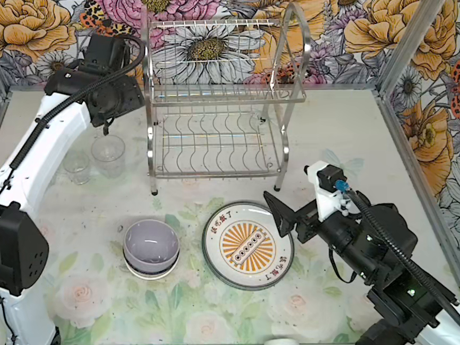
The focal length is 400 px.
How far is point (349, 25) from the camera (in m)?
1.122
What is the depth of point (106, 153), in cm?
105.3
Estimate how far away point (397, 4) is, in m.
1.082
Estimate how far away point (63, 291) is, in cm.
85.2
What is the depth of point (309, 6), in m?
1.070
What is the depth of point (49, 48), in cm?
117.5
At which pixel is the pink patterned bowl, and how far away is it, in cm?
(159, 275), 81.2 cm
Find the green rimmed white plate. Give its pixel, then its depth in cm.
(275, 281), 83.7 cm
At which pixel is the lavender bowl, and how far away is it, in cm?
(151, 246), 86.6 cm
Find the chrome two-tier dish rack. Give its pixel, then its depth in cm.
(227, 89), 129.7 cm
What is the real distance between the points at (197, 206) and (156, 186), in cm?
11.3
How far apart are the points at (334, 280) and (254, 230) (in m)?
0.194
